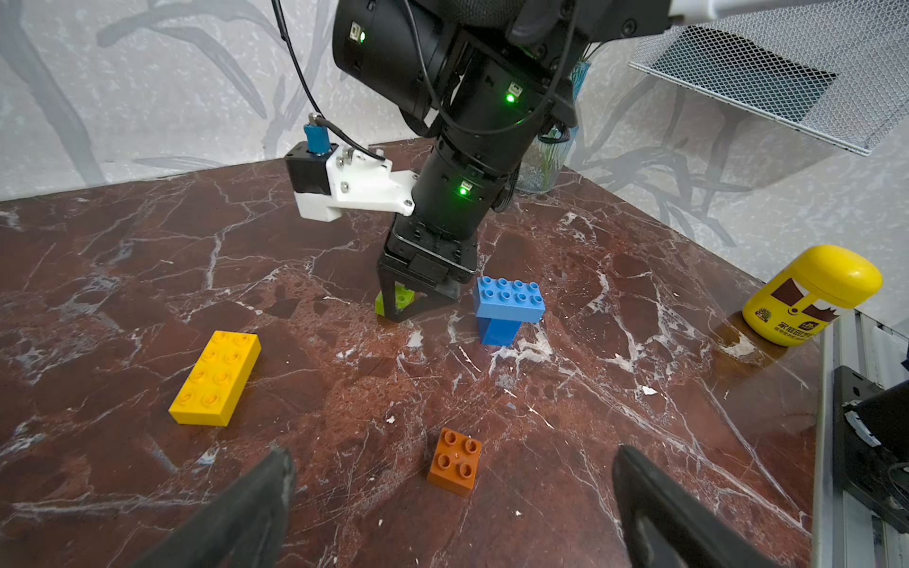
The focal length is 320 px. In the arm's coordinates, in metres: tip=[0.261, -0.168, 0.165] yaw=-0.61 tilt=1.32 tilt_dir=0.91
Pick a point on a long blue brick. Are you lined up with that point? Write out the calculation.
Long blue brick: pixel (510, 299)
Where the gripper would land if it went straight down: (405, 567)
Offset right in the picture ≈ 0.073 m
Offset up in the picture ≈ 0.173 m
Picture right, in the arm's axes = (cos(yaw), sin(yaw)) = (cos(-0.61), sin(-0.61)) = (0.820, -0.573)
Picture up, in the arm's axes = (-sin(yaw), cos(yaw)) = (0.573, 0.820)
Move = offset right × picture right + offset up × picture up = 0.073 × (0.820, -0.573) + 0.173 × (0.573, 0.820) = (0.159, 0.100) m
Goal = tip + move = (0.261, -0.168) + (0.159, 0.100) = (0.420, -0.068) m
Length of the move = √(0.159² + 0.100²) = 0.188 m
Lined up (within 0.02 m)? 0.188 ≥ 0.02, so no
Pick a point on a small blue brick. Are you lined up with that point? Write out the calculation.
Small blue brick: pixel (500, 332)
Where the gripper would land if it went straight down: (405, 567)
Offset right in the picture ≈ 0.074 m
Offset up in the picture ≈ 0.168 m
Picture right, in the arm's axes = (cos(yaw), sin(yaw)) = (cos(-0.61), sin(-0.61)) = (0.820, -0.573)
Picture up, in the arm's axes = (-sin(yaw), cos(yaw)) = (0.573, 0.820)
Move = offset right × picture right + offset up × picture up = 0.074 × (0.820, -0.573) + 0.168 × (0.573, 0.820) = (0.157, 0.095) m
Goal = tip + move = (0.261, -0.168) + (0.157, 0.095) = (0.418, -0.073) m
Length of the move = √(0.157² + 0.095²) = 0.184 m
Lined up (within 0.02 m)? 0.184 ≥ 0.02, so no
